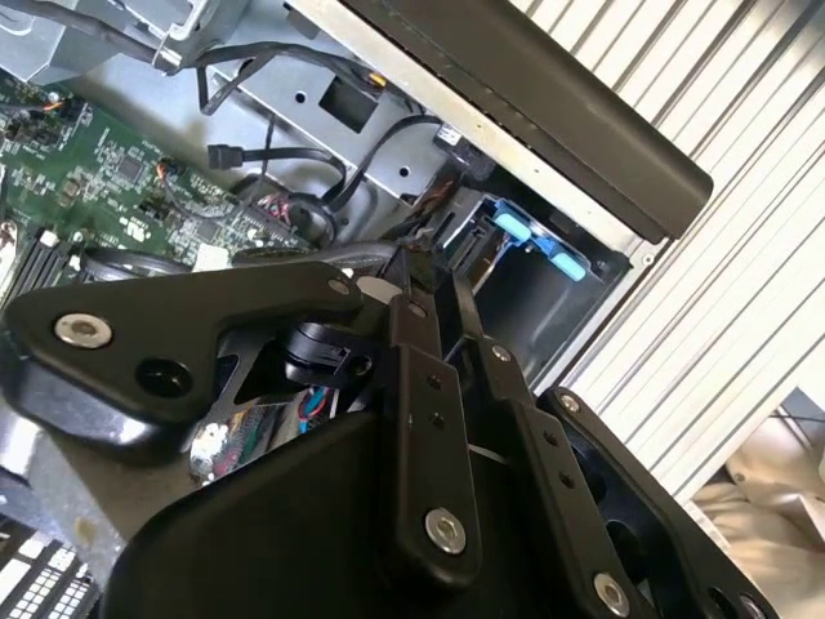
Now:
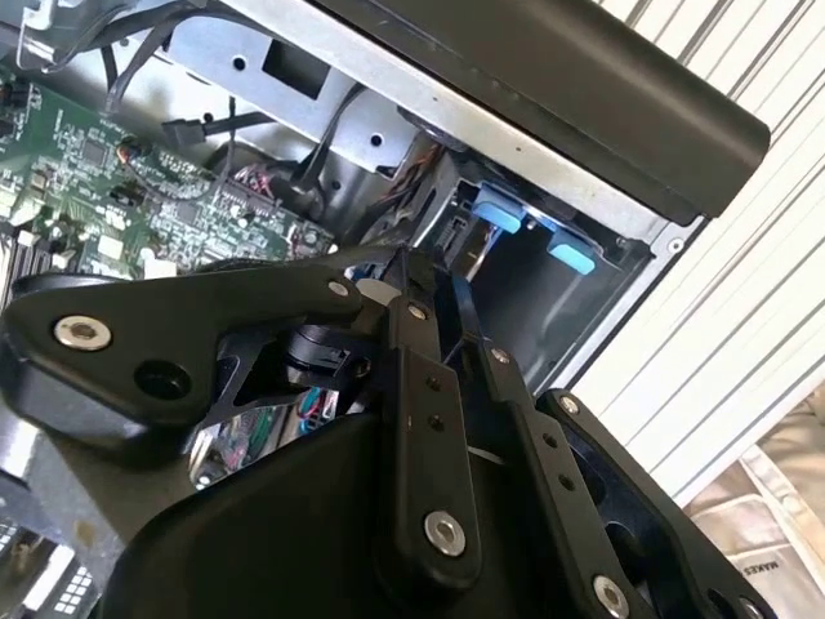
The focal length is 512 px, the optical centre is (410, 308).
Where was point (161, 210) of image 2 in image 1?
[182, 227]
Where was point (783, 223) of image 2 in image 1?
[713, 289]
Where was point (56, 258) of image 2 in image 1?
[73, 259]
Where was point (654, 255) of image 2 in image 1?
[632, 266]
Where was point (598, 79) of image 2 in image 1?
[596, 125]
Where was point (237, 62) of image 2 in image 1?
[299, 96]
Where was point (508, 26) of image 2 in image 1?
[536, 80]
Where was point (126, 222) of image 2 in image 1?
[146, 234]
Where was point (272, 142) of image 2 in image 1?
[292, 178]
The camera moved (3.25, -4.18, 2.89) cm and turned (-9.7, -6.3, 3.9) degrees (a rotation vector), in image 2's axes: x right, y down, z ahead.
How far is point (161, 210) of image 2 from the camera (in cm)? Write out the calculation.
Same point in image 1: (182, 227)
Lens distortion: small
Without the rotation = (182, 227) rotated by (9.7, 6.3, -3.9) degrees = (231, 154)
Shift in x = 231 - 161 = 70 px
Pixels from centre = 231 - 410 = -179 px
Depth = (focal length × move right - pixels from centre × move ahead) / shift = (512 × 3.25 - (-179) × 2.89) / 70 = (1664 - (-517.31)) / 70 = 2181.31 / 70 = 31.2 cm
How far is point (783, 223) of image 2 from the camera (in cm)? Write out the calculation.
Same point in image 1: (713, 289)
Lens distortion: small
Without the rotation = (713, 289) rotated by (9.7, 6.3, -3.9) degrees = (799, 171)
Shift in y = 171 - 223 = -52 px
Pixels from centre = 171 - 308 = -137 px
Depth = (focal length × move down - pixels from centre × move ahead) / shift = (512 × (-4.18) - (-137) × 2.89) / (-52) = (-2140.16 - (-395.93)) / (-52) = -1744.23 / (-52) = 33.5 cm
